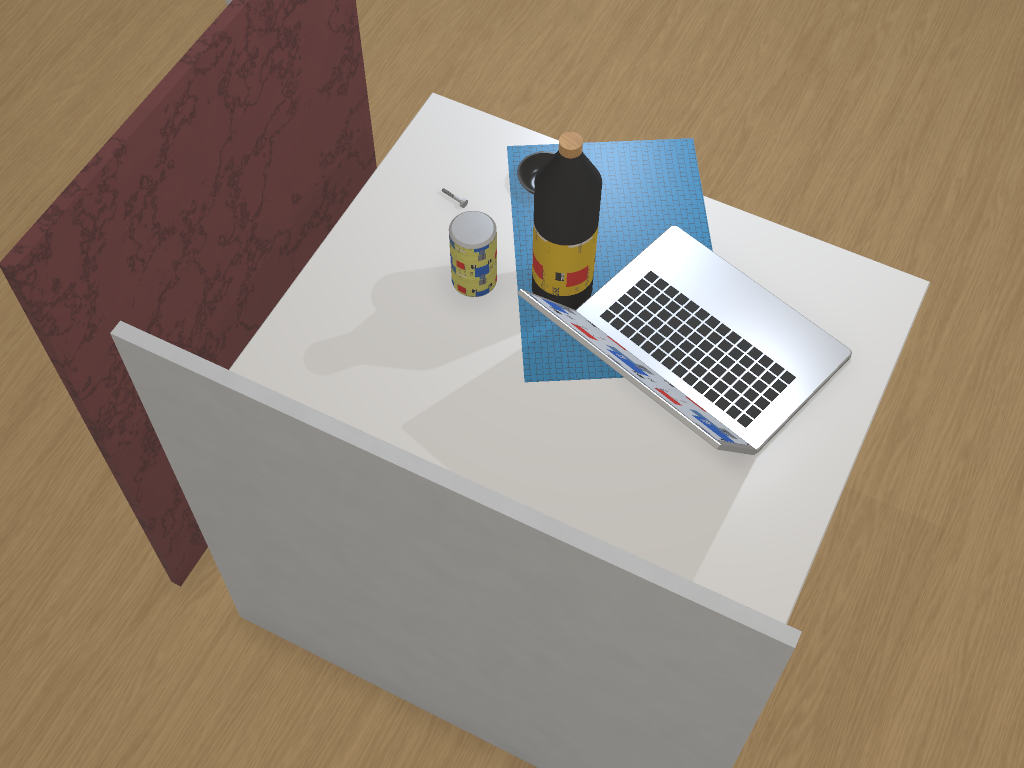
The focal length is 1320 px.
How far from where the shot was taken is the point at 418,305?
6.202 ft

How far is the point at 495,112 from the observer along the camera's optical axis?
9.524 feet

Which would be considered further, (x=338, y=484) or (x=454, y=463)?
(x=454, y=463)

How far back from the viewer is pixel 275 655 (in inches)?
88.44

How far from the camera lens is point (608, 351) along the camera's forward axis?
5.512ft

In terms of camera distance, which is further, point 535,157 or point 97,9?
point 97,9

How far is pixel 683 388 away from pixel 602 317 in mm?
158

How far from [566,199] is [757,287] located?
0.368m

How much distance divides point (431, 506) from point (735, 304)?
24.33 inches

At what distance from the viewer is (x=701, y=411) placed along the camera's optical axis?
5.707ft

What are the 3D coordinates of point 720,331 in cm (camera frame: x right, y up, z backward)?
(29.3, 7.4, -185.3)

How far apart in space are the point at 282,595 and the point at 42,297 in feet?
2.186

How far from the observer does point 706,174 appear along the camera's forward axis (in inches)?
110.69

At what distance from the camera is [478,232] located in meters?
1.806

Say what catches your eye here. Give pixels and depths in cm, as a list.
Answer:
- can (473, 253): 180.6 cm

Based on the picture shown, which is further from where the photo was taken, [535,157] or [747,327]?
[535,157]

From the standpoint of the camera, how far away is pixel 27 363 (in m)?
2.555

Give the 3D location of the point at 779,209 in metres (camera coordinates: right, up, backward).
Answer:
(0.561, 0.366, -2.762)
